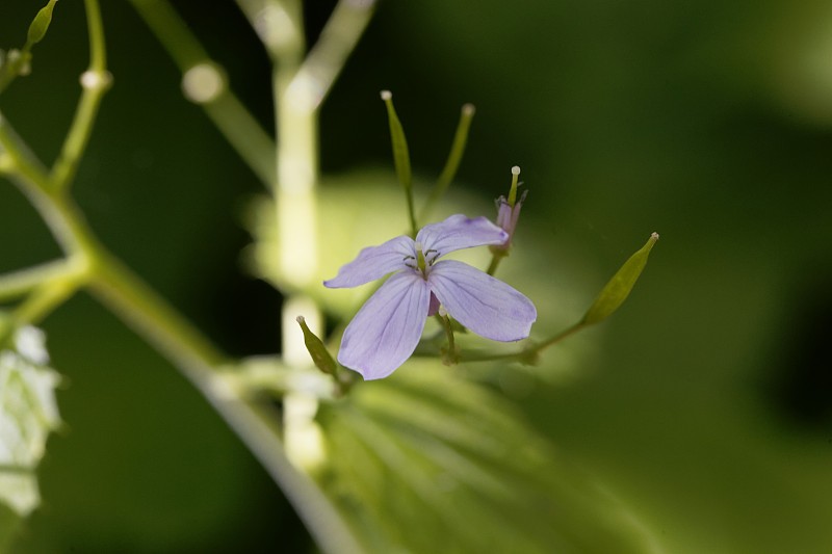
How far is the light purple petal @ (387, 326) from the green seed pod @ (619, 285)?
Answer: Around 2.8 cm, point to point.
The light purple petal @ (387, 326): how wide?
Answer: Approximately 0.7 cm.
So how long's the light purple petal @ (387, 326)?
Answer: That's around 1.3 cm.
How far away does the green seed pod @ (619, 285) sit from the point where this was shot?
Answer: Close to 16.3 cm.
